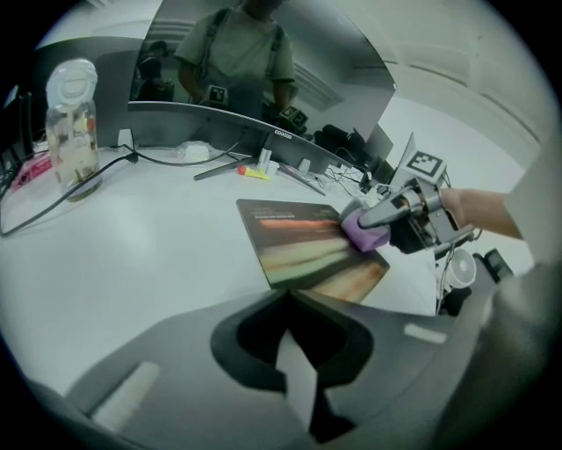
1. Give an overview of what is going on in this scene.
A person's arm on the right guides a handheld gripper that presses a purple cloth-like item onto a dark, colourfully streaked mat on a white desk. A large monitor with a person reflected in its screen stands behind, and a clear bottle, cables and small items sit around the desk. Another gripper is visible at the bottom of the view.
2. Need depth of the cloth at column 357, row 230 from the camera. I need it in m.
The cloth at column 357, row 230 sits about 0.213 m away.
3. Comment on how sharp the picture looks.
Somewhat soft and blurry
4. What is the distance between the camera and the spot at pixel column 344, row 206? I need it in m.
Its depth is about 0.381 m.
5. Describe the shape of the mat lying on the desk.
A flat rectangle
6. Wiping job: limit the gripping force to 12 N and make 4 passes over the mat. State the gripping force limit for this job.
12 N
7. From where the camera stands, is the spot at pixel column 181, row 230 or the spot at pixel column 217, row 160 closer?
The spot at pixel column 181, row 230 is nearer.
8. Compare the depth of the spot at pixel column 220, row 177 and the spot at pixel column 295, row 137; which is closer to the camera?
The spot at pixel column 220, row 177 is in front.
